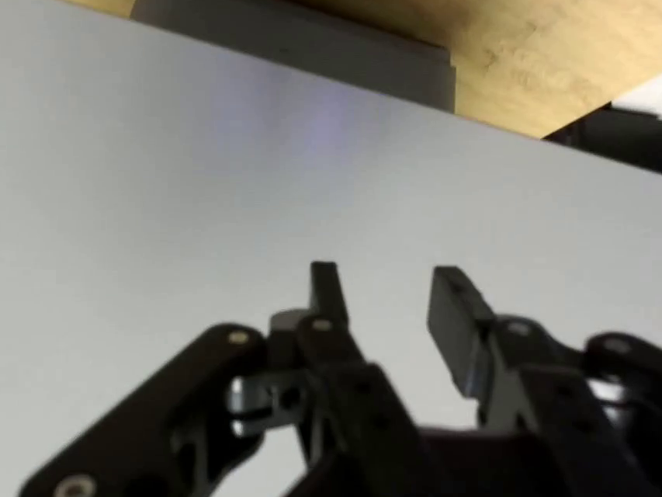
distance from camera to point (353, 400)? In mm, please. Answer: 94 mm
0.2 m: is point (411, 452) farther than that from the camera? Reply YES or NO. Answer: NO
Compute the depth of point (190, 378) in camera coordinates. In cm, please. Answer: 10.3 cm
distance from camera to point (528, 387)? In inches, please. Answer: 4.0 in
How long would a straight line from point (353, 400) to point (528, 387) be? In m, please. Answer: 0.031 m
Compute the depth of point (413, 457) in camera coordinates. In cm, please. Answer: 7.9 cm
